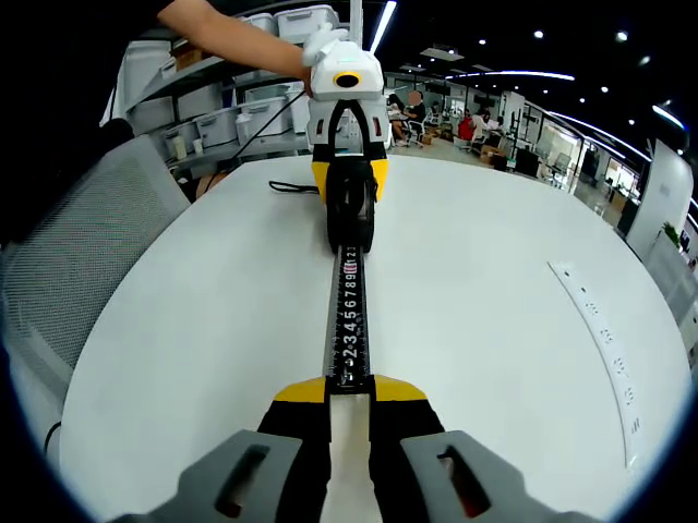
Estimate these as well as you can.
Check whether the distance from the camera to the case at x=352, y=206 is below 18 inches. Answer yes or no. Answer: Yes
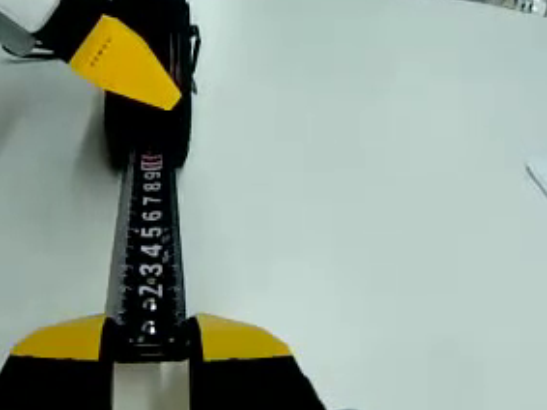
Check whether the distance from the camera to the case at x=149, y=130 is below 4.6 inches. Answer yes or no. Answer: No
